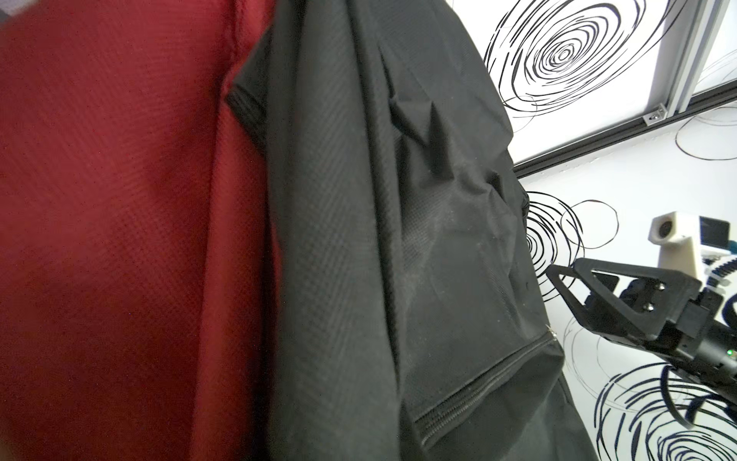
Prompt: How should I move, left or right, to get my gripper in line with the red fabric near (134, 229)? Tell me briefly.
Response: From what I can see, left.

